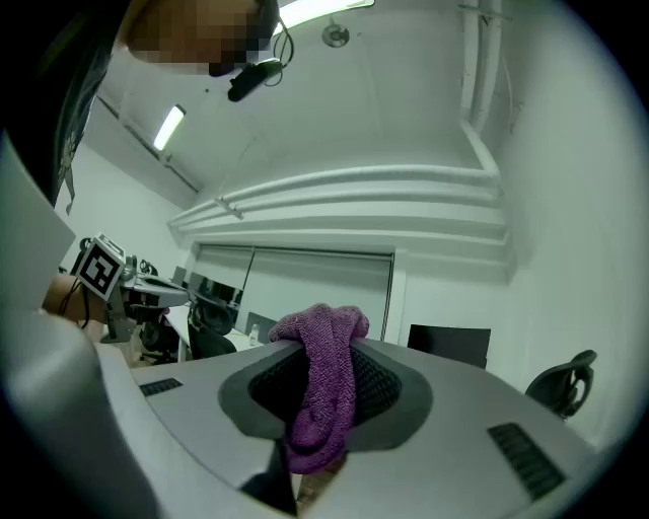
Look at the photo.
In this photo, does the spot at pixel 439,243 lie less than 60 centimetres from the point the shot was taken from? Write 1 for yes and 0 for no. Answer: 0
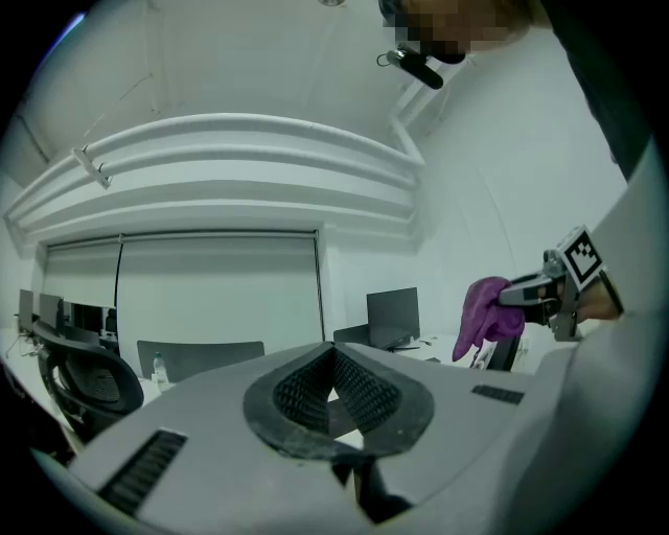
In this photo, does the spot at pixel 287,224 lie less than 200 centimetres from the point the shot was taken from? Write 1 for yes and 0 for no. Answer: 1
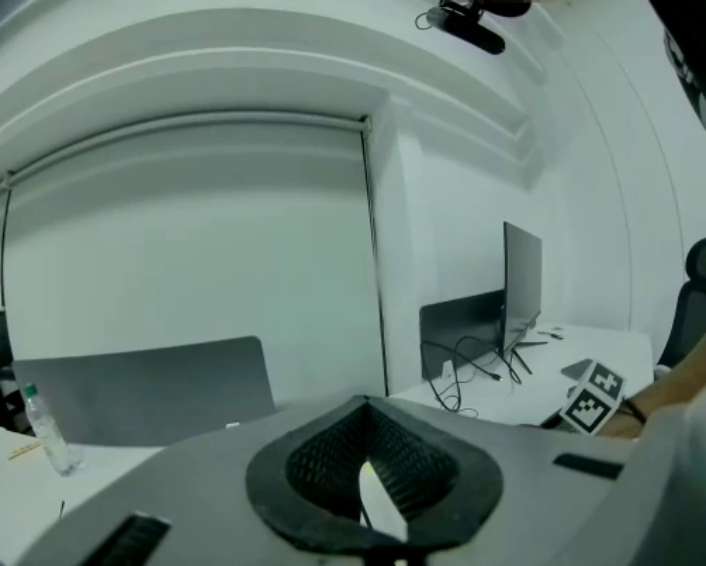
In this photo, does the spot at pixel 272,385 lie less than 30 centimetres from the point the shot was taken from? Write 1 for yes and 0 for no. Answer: 0
